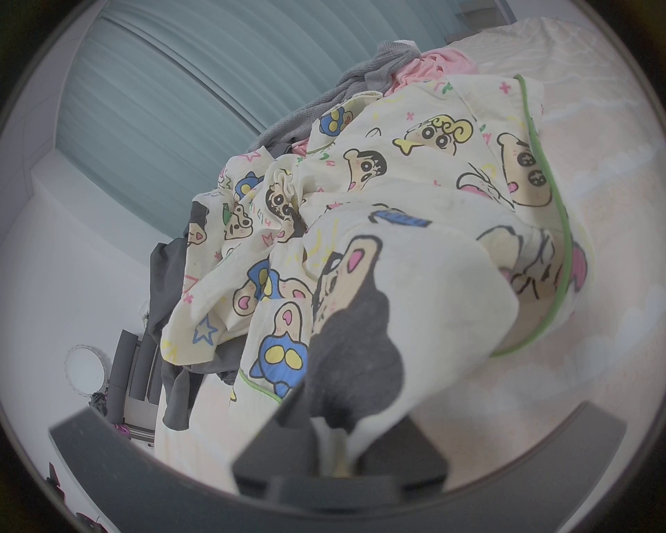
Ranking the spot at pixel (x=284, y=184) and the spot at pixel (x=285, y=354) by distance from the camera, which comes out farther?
the spot at pixel (x=284, y=184)

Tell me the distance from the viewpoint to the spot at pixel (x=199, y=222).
14.6 cm

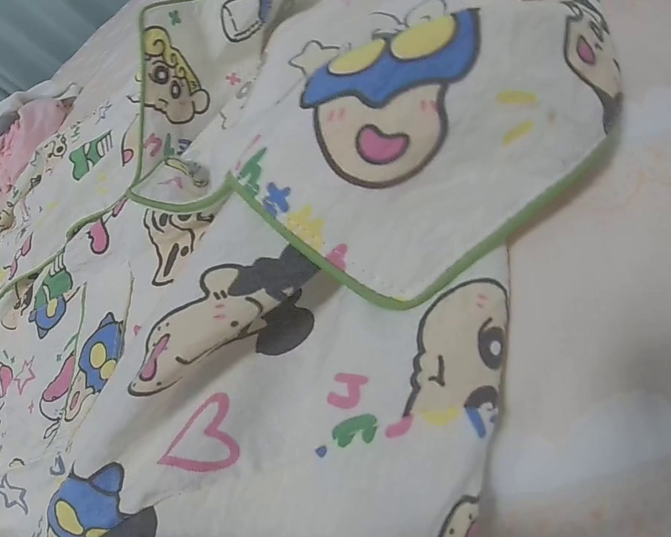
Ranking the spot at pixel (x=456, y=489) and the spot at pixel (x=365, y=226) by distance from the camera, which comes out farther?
the spot at pixel (x=365, y=226)

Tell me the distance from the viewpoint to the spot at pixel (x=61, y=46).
114.6 cm

